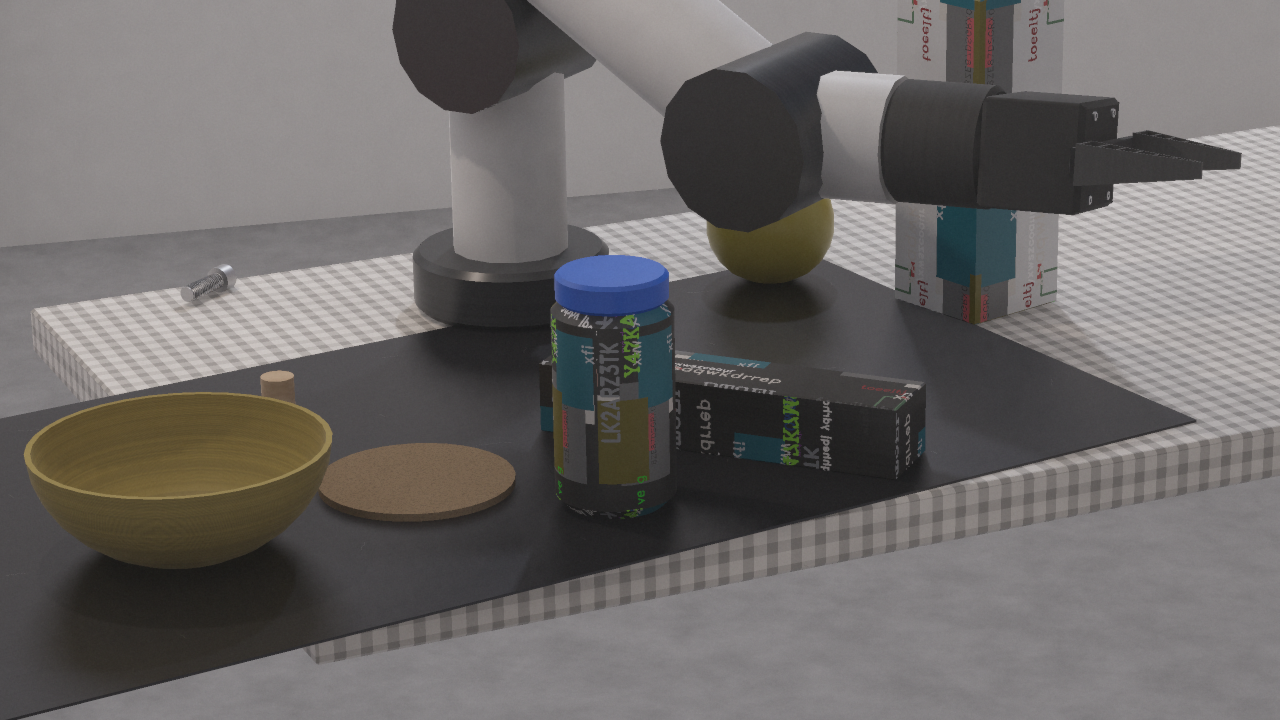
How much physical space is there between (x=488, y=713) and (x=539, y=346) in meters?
1.621

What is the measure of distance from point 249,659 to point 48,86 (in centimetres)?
365.6

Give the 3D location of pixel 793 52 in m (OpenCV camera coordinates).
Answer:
(0.082, -0.165, 1.771)

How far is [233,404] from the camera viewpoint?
166.7cm

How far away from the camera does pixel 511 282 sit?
1.907 meters

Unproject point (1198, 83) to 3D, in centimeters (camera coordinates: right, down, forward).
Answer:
(93.3, -46.2, 551.6)

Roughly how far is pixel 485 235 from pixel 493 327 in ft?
0.179

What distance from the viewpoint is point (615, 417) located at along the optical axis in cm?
161.6

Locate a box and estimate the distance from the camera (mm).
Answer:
(789, 414), 1696 mm

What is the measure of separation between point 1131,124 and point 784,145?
3.862 metres

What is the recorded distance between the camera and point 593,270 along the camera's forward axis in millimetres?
1625

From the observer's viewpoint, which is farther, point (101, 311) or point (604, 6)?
point (101, 311)

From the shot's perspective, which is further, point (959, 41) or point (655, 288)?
point (959, 41)

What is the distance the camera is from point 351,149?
16.997 ft

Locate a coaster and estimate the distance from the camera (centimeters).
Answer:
(417, 482), 168.1 centimeters

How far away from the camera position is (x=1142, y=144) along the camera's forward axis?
174.7 cm

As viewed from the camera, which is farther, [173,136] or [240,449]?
[173,136]

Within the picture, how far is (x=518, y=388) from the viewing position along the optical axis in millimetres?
1826

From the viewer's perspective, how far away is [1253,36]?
551.5cm
